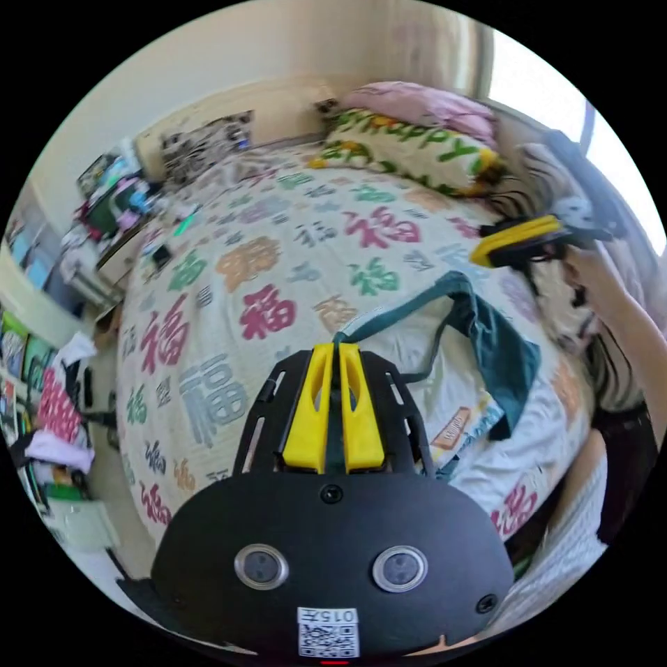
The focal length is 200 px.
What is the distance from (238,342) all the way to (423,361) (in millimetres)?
358

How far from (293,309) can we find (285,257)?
16.5 centimetres

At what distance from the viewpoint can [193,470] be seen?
256 millimetres

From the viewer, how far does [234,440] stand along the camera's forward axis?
0.287 metres

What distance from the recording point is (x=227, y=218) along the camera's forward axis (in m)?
0.603

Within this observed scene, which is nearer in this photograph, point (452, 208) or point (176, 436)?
point (176, 436)

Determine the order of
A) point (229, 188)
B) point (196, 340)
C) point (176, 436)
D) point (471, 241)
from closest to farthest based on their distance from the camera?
point (176, 436)
point (196, 340)
point (471, 241)
point (229, 188)

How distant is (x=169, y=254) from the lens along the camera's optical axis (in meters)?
0.553

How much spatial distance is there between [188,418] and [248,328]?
0.223 m

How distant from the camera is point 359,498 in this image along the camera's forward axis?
0.043m

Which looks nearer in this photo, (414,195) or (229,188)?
(414,195)

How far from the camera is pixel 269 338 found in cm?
37.0

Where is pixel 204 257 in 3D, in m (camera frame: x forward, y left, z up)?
(0.503, 0.396, 0.235)

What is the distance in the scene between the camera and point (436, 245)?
467 millimetres

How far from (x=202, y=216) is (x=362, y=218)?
0.681m

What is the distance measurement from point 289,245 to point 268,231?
0.114 m

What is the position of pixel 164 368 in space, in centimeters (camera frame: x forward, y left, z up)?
(35.6, 40.1, -7.7)

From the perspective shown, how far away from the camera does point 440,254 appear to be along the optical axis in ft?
1.474

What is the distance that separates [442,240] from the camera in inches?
18.81

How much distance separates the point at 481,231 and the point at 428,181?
34.1cm

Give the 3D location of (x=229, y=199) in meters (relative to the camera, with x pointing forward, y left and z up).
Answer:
(0.683, 0.464, 0.596)

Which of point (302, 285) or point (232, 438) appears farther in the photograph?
point (302, 285)

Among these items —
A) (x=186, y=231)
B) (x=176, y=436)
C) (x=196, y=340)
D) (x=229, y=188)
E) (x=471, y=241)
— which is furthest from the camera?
(x=229, y=188)
